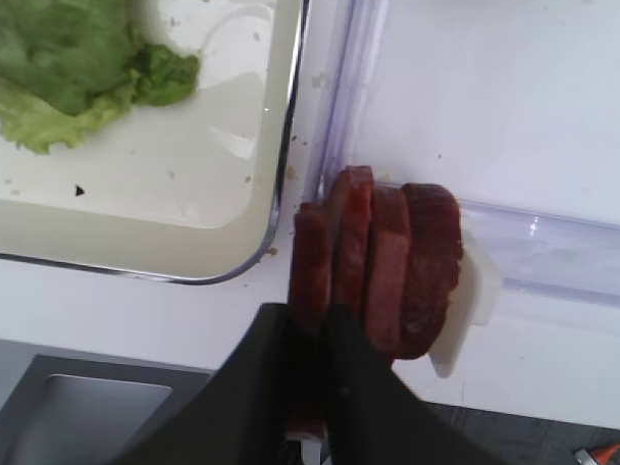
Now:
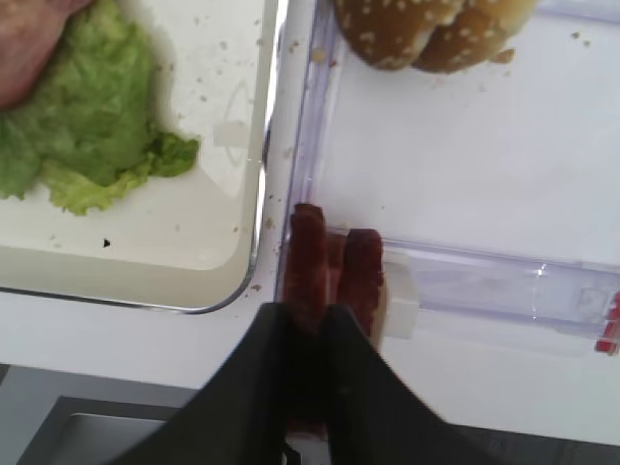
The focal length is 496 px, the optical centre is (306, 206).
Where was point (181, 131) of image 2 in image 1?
[174, 43]
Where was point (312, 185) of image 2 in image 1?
[349, 124]
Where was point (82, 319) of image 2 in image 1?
[50, 285]
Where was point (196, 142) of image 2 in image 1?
[196, 59]
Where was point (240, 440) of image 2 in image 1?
on the gripper
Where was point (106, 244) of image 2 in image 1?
[79, 192]
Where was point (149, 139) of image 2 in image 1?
[131, 50]
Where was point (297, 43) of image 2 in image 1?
out of view
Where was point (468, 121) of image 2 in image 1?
[565, 42]
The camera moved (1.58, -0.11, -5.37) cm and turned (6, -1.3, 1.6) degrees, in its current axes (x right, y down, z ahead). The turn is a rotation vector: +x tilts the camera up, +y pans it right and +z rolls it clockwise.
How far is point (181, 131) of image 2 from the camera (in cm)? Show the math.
In image 1: (174, 43)
Lens distortion: small
Without the rotation = (174, 43) rotated by (-6, 1.3, -1.6) degrees = (186, 103)
Shift in y = 103 − 131 = -28 px
Pixels from centre = 103 − 206 = -103 px
Depth = (focal length × move down − pixels from centre × move ahead) ÷ shift = (496 × (-0.11) − (-103) × (-5.37)) ÷ (-28) = (-54.56 − 553.11) ÷ (-28) = -607.67 ÷ (-28) = 21.7 cm
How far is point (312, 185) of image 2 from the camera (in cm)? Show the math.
In image 1: (349, 124)
Lens distortion: small
Without the rotation = (349, 124) rotated by (-6, 1.3, -1.6) degrees = (358, 175)
Shift in x = 358 − 312 = 46 px
Pixels from centre = 358 − 306 = 52 px
Depth = (focal length × move right − pixels from centre × move ahead) ÷ shift = (496 × 1.58 − 52 × (-5.37)) ÷ 46 = (783.68 − (-279.24)) ÷ 46 = 1062.92 ÷ 46 = 23.1 cm
